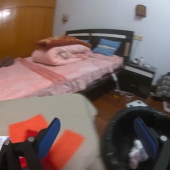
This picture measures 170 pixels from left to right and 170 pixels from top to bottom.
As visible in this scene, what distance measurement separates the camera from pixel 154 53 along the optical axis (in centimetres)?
130.7

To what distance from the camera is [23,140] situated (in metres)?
0.211

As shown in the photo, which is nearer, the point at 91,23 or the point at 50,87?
the point at 50,87

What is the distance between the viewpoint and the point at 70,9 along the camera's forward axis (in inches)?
88.98

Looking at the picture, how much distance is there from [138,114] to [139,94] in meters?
1.213

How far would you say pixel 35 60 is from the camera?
4.266ft

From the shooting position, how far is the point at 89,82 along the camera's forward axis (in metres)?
1.111

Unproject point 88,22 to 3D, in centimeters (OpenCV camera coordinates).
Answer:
(3.9, -151.2, 200.5)

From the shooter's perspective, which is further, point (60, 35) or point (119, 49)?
point (60, 35)

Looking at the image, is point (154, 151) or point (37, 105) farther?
point (37, 105)

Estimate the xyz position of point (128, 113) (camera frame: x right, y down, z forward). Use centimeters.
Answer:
(16.3, 10.8, 33.4)

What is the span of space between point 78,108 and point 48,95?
0.447 m

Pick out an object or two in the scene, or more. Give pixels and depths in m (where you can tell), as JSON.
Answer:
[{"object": "beige table", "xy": [33, 106], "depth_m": 0.382}, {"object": "tissue wads", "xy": [137, 155]}, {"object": "white-and-blue packet", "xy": [1, 141]}, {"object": "bin", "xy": [113, 122], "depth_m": 0.287}]

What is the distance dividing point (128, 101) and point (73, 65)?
0.902 m

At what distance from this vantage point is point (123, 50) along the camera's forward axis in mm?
1629

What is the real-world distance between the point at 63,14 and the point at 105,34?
181.3cm

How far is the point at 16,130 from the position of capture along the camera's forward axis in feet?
0.771

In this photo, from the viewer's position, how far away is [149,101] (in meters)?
1.260
